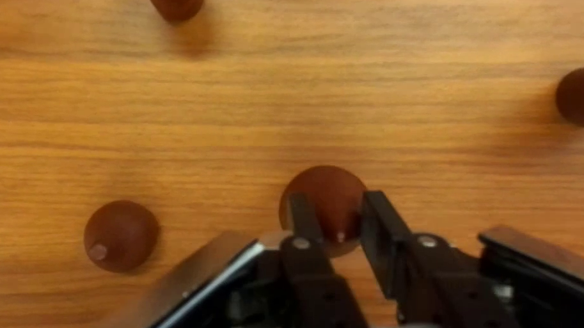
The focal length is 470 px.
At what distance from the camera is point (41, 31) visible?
21.9 centimetres

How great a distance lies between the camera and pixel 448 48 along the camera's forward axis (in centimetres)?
22.8

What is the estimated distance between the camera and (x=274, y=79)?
0.226 meters

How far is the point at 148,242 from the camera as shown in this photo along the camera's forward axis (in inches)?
8.36

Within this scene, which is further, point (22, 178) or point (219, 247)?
point (22, 178)

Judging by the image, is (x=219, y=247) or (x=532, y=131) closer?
(x=219, y=247)

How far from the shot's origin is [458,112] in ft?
0.758

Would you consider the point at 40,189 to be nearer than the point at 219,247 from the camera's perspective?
No

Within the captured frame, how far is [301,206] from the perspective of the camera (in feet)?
0.520

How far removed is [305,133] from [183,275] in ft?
0.426

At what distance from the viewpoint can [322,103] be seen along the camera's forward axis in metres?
0.228

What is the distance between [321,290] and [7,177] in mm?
194

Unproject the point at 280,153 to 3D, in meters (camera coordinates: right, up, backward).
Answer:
(-0.006, 0.005, -0.229)

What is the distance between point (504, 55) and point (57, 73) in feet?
0.701

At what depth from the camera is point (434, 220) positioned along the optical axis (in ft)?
0.772

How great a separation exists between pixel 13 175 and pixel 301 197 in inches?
6.00

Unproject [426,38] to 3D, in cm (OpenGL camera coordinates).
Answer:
(6.3, 5.9, -22.7)

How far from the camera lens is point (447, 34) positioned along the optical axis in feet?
0.747

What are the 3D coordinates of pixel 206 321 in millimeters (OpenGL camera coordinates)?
(-18, -33, -98)

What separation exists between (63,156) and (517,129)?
22.1cm

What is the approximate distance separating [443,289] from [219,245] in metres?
0.056
